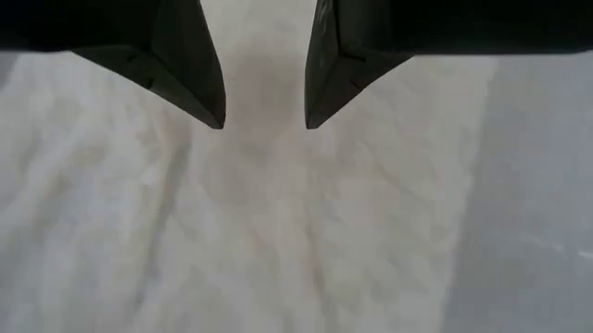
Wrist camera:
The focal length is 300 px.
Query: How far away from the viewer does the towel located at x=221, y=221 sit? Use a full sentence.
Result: The towel located at x=221, y=221 lies at roughly 15.2 centimetres from the camera.
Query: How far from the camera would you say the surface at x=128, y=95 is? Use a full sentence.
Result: From the look of it, the surface at x=128, y=95 is 16.7 centimetres from the camera.
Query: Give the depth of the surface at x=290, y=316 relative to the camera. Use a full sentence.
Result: Measured from the camera, the surface at x=290, y=316 is 13.7 centimetres away.
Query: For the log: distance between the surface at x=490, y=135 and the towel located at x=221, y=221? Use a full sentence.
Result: In the real scene, the surface at x=490, y=135 and the towel located at x=221, y=221 are separated by 14.1 centimetres, point to point.
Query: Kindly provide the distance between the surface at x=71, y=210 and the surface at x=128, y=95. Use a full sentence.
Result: A straight line from the surface at x=71, y=210 to the surface at x=128, y=95 would be 6.8 centimetres long.
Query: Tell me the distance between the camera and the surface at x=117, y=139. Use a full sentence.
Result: The surface at x=117, y=139 lies at roughly 16.2 centimetres from the camera.
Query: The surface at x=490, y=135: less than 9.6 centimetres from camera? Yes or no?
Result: No.
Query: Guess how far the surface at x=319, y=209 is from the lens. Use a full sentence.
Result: The camera is separated from the surface at x=319, y=209 by 14.6 centimetres.
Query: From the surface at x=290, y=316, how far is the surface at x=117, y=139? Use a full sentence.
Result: The 3D distance between the surface at x=290, y=316 and the surface at x=117, y=139 comes to 12.9 centimetres.
